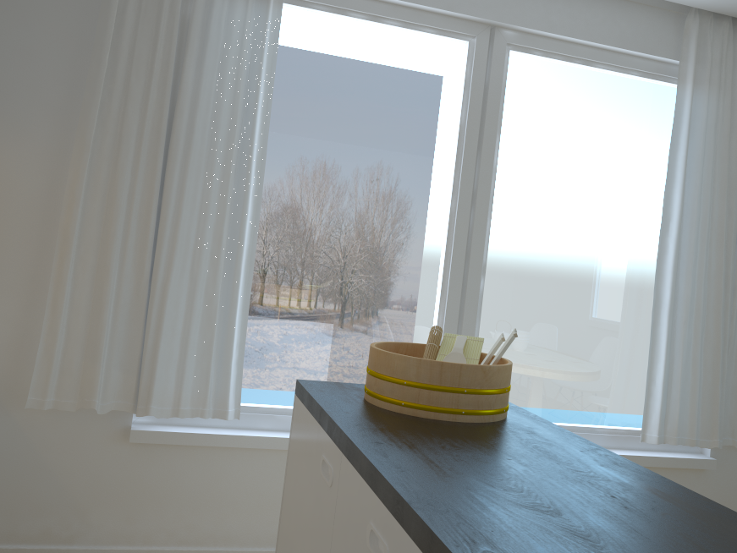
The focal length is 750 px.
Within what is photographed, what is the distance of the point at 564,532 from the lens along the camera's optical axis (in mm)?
1109

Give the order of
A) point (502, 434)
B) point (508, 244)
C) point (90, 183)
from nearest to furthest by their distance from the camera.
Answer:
1. point (502, 434)
2. point (90, 183)
3. point (508, 244)

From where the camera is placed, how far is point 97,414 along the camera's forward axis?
3.00m

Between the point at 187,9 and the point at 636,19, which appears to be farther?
the point at 636,19

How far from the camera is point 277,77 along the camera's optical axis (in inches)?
126

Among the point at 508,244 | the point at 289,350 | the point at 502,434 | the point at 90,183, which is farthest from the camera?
the point at 508,244

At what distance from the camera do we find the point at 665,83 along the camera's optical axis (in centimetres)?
369

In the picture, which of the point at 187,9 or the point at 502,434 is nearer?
the point at 502,434

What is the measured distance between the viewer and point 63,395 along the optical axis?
2879mm

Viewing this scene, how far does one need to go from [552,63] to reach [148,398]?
236 centimetres

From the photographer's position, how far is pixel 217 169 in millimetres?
2970

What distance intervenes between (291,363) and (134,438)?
70cm

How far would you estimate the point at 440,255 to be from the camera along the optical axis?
3428 mm

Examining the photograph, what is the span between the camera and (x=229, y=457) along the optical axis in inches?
124

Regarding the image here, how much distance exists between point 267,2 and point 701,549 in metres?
2.59

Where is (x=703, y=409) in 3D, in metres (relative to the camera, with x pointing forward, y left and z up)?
(3.58, -1.59, -0.63)

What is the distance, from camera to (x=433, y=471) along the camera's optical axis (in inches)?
53.2

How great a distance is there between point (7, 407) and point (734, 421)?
3232 mm

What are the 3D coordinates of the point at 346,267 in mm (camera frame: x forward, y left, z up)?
(3318, 97, 40)

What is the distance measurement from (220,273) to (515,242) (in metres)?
1.40

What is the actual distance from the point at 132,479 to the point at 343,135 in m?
1.66

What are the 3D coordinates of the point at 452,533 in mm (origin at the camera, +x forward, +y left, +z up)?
(1052, -115, -349)
